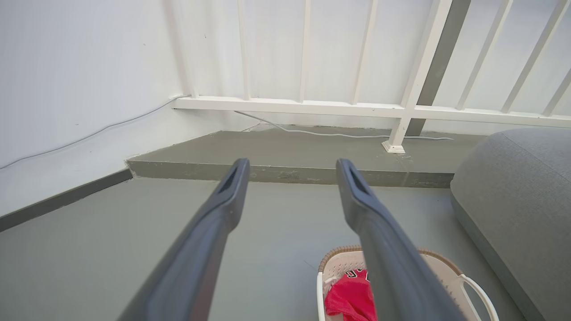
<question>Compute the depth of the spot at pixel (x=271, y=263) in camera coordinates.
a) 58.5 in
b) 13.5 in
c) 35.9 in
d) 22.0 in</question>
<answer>d</answer>
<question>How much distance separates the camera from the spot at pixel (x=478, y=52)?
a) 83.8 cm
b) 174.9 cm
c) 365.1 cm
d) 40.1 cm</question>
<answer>a</answer>
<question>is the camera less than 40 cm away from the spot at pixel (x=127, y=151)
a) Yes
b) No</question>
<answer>b</answer>
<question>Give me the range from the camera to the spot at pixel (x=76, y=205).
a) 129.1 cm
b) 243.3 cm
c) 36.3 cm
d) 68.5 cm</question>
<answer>d</answer>
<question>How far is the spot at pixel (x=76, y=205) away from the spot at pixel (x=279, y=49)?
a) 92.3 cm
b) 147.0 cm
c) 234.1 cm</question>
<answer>a</answer>
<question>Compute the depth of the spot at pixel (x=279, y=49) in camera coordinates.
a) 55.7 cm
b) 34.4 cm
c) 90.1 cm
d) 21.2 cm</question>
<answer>c</answer>
